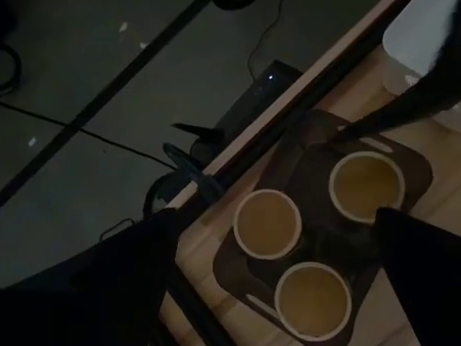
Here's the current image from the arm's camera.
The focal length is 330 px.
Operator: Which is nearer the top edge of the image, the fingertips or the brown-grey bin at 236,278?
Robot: The fingertips
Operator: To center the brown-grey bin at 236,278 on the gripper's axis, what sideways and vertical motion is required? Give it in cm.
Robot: Left by 2.6 centimetres; down by 17.1 centimetres
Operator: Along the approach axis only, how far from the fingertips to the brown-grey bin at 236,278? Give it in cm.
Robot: Around 18.6 centimetres
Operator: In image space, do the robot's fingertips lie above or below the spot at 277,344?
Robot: Above
